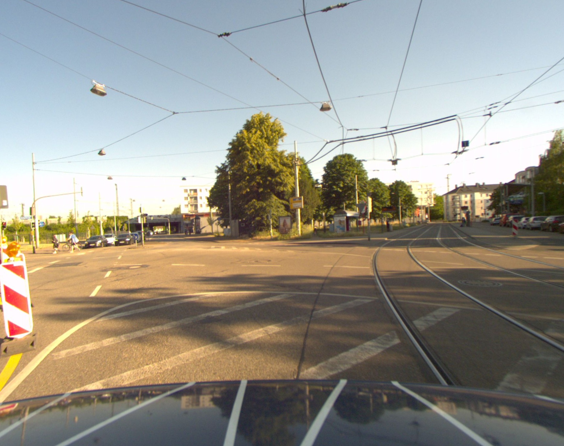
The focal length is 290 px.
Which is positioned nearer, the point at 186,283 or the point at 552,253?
the point at 186,283

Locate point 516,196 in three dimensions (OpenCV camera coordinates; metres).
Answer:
(49.45, -5.46, 70.51)

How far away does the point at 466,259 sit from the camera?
41.9 feet

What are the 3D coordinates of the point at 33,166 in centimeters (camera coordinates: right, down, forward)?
(-2731, -625, 2903)

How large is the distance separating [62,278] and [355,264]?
1127 cm

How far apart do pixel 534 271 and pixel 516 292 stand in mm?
3247

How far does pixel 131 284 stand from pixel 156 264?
402cm

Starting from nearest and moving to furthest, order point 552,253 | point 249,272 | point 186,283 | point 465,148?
point 186,283, point 249,272, point 552,253, point 465,148

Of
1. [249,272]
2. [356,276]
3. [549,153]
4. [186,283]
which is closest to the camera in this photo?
[186,283]

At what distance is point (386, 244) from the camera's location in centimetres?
2094

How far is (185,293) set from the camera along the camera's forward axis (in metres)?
7.11

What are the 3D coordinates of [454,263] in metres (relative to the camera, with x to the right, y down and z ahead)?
(6.06, 1.49, 11.37)

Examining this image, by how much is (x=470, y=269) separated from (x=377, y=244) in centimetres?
1091

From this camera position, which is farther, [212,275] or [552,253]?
[552,253]

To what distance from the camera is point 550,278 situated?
338 inches

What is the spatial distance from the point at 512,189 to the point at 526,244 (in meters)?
83.5

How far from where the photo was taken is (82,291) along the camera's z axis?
304 inches

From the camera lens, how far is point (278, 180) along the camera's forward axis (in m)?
34.2

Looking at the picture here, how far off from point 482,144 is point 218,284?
48.9 feet

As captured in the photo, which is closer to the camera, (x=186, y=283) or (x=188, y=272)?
(x=186, y=283)

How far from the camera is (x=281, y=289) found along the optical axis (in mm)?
7406

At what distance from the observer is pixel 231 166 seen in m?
35.3

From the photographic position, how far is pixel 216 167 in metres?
38.4
